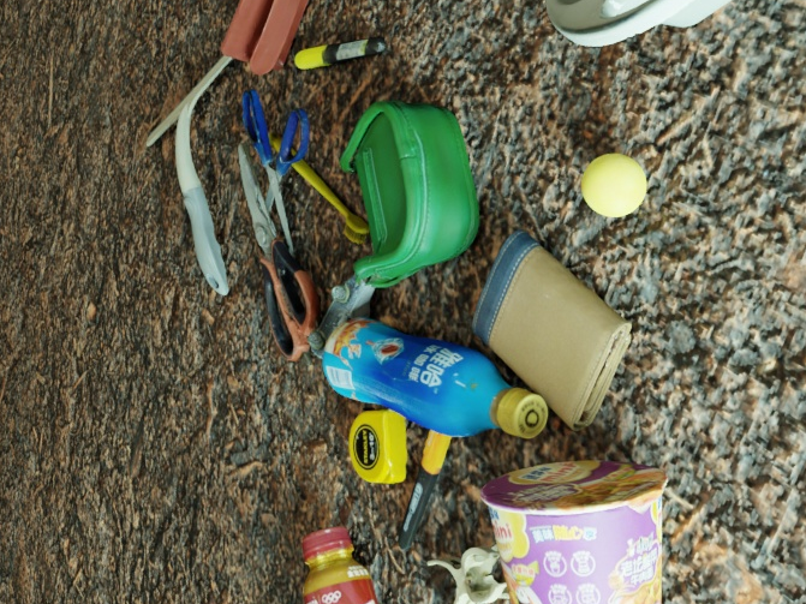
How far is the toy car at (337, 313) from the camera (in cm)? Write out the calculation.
Edge pixels: (357, 278), (318, 357)
Physical span across the line of sight ≈ 7.4 cm
Apparent span = √((357 - 318)² + (357 - 278)²) = 88 px
Focal length ≈ 1100 px
Distance from the camera = focal length · physical span / apparent span = 1100 · 7.4 / 88 = 92.5 cm
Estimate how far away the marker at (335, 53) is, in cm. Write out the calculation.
Edge pixels: (293, 61), (388, 45)
Physical span across the line of sight ≈ 8.6 cm
Apparent span = √((388 - 293)² + (61 - 45)²) = 96 px
Distance from the camera = focal length · physical span / apparent span = 1100 · 8.6 / 96 = 98.5 cm
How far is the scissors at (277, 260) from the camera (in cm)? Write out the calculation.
Edge pixels: (245, 144), (300, 359)
Physical span across the line of sight ≈ 20.5 cm
Apparent span = √((300 - 245)² + (359 - 144)²) = 222 px
Distance from the camera = focal length · physical span / apparent span = 1100 · 20.5 / 222 = 101.6 cm
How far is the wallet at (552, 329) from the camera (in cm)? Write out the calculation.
Edge pixels: (488, 276), (610, 384)
Physical span across the line of sight ≈ 11.0 cm
Apparent span = √((610 - 488)² + (384 - 276)²) = 163 px
Distance from the camera = focal length · physical span / apparent span = 1100 · 11.0 / 163 = 74.2 cm
